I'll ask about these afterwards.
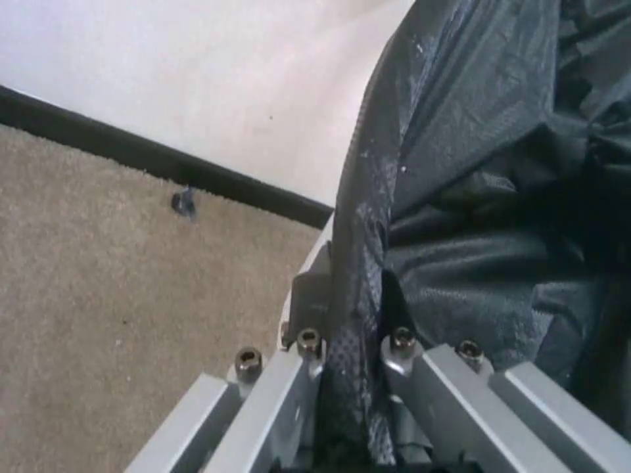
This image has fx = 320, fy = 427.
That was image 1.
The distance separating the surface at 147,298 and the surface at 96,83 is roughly 237 mm.
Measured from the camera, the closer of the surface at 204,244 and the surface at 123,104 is the surface at 123,104.
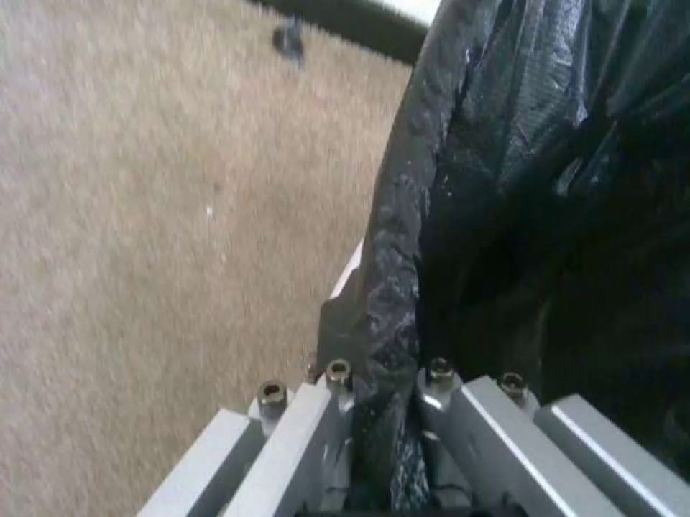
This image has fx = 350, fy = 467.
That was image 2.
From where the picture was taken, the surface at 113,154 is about 344 mm away.
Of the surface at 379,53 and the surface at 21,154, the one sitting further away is the surface at 379,53.
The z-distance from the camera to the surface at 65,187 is 324 mm.
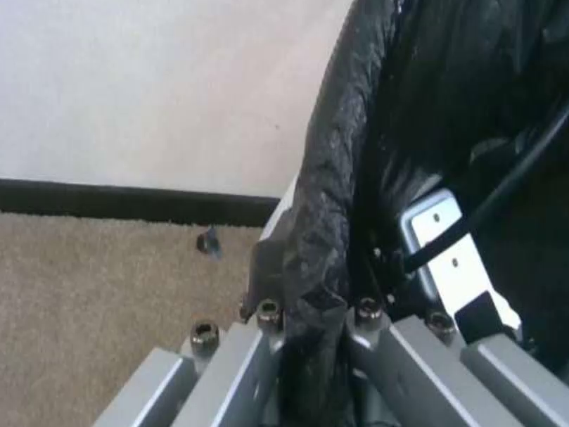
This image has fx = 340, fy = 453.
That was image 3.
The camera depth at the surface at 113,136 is 496 mm.
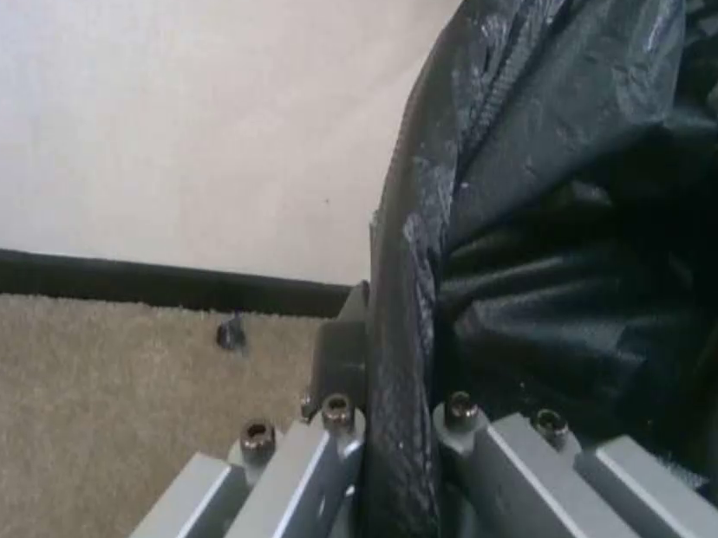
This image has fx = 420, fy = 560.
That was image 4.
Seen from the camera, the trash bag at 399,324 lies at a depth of 100 mm.
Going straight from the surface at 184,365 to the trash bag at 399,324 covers 496 mm.
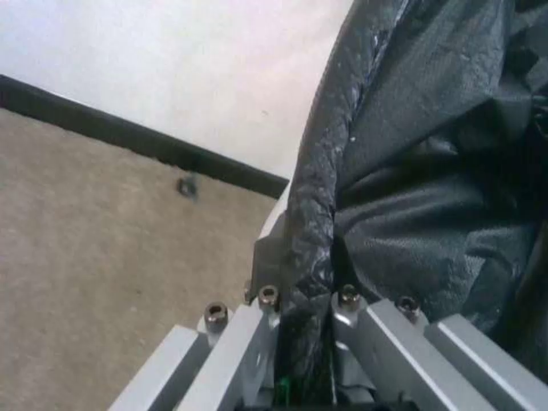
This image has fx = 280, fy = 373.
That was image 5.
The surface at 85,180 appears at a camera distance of 475 mm.
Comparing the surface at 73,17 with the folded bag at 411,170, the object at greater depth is the surface at 73,17.
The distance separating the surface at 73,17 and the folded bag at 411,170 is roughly 443 mm.
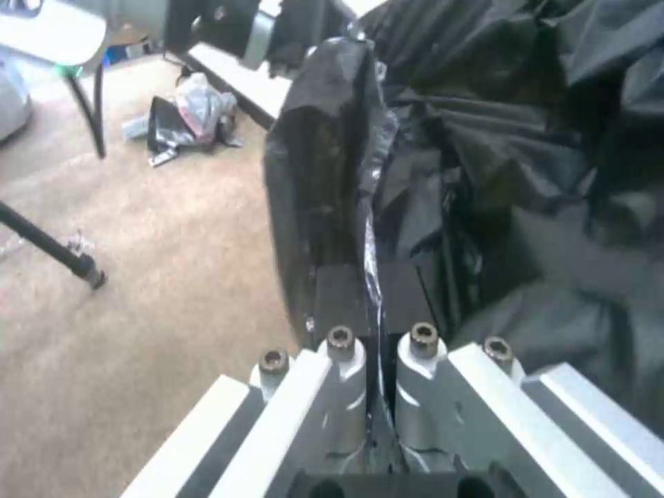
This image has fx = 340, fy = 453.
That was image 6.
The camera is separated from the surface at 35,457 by 522 mm.
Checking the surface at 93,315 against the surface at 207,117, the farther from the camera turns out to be the surface at 207,117.
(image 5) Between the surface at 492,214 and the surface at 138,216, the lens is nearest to the surface at 492,214.
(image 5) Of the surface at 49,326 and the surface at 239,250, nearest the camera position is the surface at 49,326.
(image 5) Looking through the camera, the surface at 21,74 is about 428 mm away.
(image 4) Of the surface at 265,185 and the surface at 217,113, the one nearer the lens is the surface at 217,113.
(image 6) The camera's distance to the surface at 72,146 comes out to 1120 mm.
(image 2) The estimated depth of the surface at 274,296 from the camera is 366 mm.
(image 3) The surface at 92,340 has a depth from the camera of 473 mm.
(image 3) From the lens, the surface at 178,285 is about 544 mm away.
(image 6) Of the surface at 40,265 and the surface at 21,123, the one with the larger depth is the surface at 21,123.
